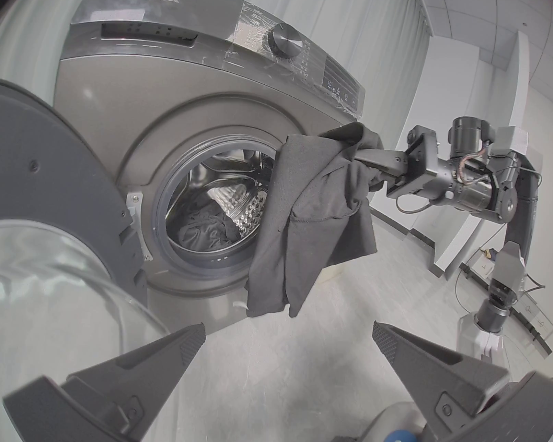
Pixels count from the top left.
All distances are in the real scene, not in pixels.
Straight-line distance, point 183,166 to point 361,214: 10 in.
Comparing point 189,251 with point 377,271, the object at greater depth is point 377,271.
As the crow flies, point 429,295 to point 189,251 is 65 in.
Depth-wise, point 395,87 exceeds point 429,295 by 11 in.
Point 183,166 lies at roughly 10 in from the camera.
